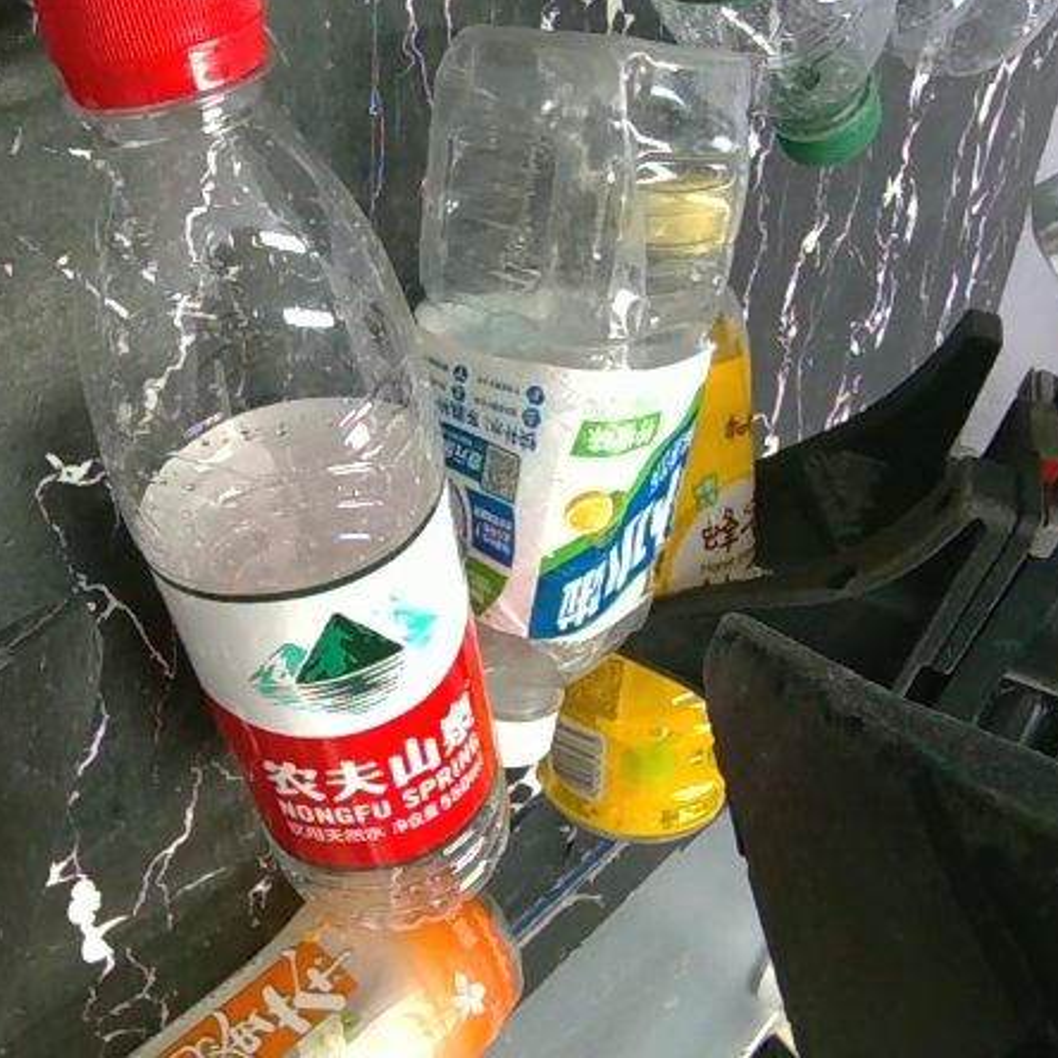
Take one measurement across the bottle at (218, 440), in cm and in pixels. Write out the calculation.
Actual size: about 5.6 cm
Edges: (108, 468), (422, 389)
Apparent size = sqrt((422 - 108)^2 + (468 - 389)^2) = 324 px
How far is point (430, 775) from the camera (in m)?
0.223
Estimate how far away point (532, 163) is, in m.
0.217
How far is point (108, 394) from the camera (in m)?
0.170
